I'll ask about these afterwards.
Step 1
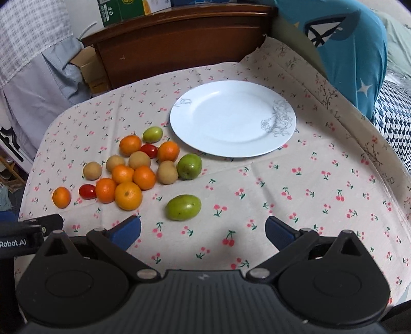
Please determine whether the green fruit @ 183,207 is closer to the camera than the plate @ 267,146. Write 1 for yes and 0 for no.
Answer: 1
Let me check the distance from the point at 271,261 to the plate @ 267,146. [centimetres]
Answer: approximately 20.6 centimetres
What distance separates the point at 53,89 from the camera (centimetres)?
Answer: approximately 46.4 centimetres
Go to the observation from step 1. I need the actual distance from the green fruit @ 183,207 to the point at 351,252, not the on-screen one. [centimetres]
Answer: approximately 15.8 centimetres
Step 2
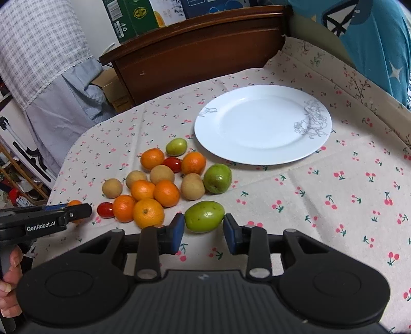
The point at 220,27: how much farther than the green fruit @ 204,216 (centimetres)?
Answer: approximately 20.4 centimetres
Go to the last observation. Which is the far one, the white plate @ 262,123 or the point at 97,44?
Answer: the point at 97,44
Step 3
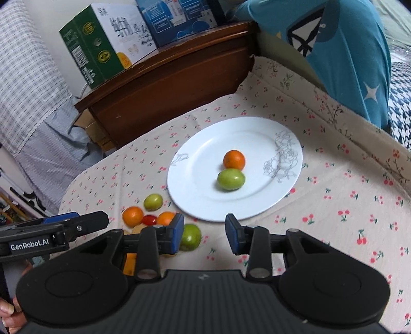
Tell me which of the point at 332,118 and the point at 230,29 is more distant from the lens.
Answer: the point at 230,29
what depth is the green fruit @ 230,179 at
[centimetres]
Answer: approximately 24.0 centimetres
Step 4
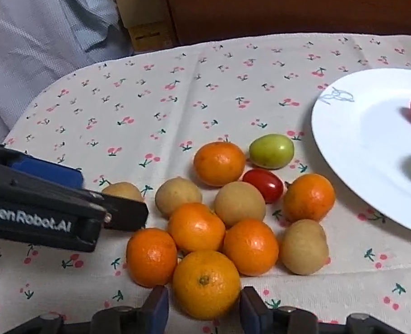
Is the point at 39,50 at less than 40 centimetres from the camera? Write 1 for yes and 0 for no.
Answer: 0
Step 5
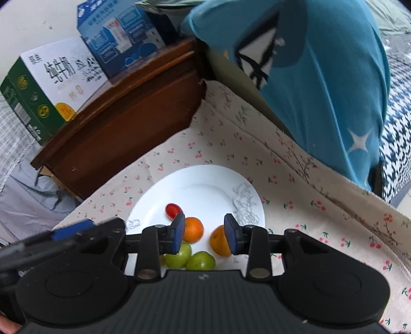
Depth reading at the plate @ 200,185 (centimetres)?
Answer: approximately 28.1 centimetres
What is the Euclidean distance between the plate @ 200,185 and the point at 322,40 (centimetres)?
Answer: approximately 23.9 centimetres
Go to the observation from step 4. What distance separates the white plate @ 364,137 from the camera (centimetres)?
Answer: approximately 23.6 centimetres
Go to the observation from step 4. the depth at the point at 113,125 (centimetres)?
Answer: approximately 31.8 centimetres
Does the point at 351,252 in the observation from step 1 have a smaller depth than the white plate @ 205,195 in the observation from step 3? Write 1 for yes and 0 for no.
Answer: 1
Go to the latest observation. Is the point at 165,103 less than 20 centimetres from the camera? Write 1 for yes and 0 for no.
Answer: 0
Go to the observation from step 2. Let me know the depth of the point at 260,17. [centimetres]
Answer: approximately 31.4 centimetres
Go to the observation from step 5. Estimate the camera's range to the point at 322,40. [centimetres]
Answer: approximately 7.4 centimetres
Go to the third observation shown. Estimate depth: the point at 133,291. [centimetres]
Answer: approximately 4.8 centimetres
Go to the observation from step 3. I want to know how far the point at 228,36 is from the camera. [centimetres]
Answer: approximately 33.6 centimetres
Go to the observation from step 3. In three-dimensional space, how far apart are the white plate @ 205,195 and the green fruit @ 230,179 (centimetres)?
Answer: approximately 4.4 centimetres
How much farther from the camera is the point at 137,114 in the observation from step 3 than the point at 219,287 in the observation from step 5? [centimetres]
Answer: 41.6 centimetres
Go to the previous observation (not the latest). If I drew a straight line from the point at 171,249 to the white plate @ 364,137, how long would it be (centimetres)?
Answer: approximately 16.7 centimetres
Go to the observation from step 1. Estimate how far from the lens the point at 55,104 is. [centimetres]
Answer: approximately 50.3 centimetres
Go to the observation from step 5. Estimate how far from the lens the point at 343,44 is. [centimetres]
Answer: approximately 6.7 centimetres
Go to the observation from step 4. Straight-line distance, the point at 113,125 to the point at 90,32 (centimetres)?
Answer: approximately 39.7 centimetres
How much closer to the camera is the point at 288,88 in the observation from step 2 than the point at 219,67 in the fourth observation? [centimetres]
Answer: 6.5 centimetres
